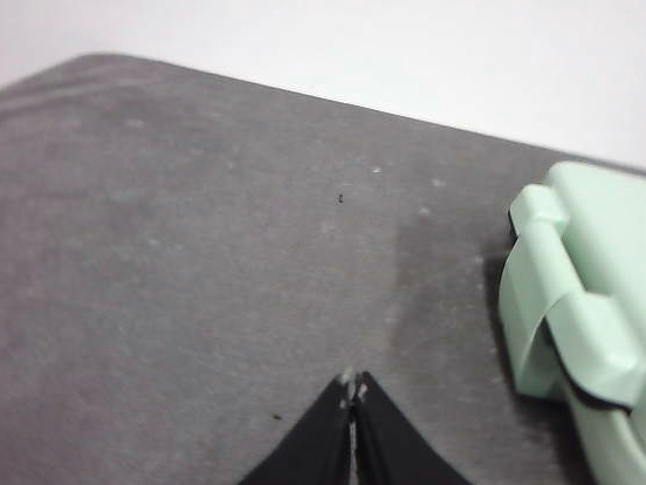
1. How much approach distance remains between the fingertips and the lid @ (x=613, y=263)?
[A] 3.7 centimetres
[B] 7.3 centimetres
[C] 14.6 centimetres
C
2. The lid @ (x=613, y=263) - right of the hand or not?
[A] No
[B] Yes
B
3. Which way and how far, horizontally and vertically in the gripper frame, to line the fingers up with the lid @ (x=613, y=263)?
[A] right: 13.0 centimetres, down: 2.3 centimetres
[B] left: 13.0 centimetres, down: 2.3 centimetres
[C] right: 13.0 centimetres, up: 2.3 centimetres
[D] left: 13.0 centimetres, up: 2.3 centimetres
A
